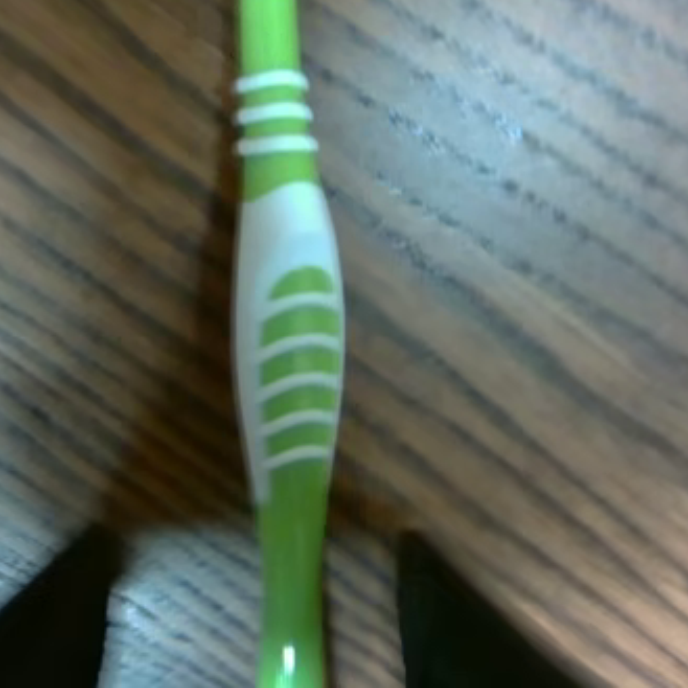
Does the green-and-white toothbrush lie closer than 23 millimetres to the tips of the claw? No
